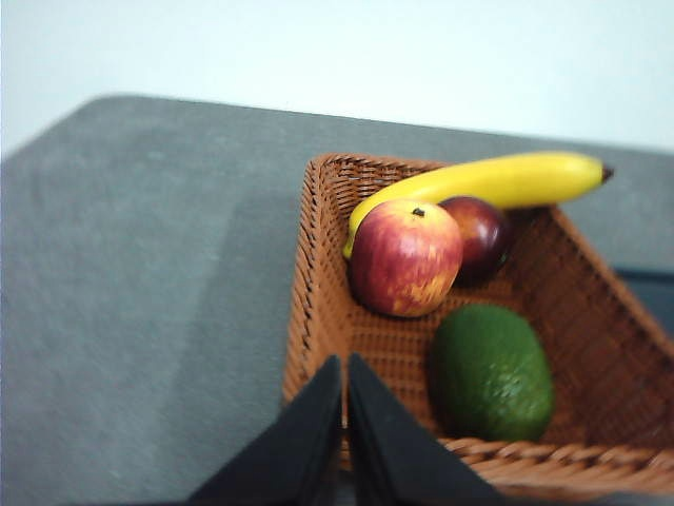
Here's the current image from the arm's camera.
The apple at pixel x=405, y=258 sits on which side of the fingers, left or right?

Right.

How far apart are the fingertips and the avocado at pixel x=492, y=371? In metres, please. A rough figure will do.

0.12 m.

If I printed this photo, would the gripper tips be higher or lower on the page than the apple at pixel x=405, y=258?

Lower.

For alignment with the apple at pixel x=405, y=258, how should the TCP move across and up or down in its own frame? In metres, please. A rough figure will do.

Right by 0.03 m; down by 0.03 m.

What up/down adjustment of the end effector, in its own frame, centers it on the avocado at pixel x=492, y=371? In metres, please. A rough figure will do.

Down by 0.05 m.

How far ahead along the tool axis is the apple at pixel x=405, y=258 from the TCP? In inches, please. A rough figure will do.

6 in.

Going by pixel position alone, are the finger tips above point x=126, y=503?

Yes.

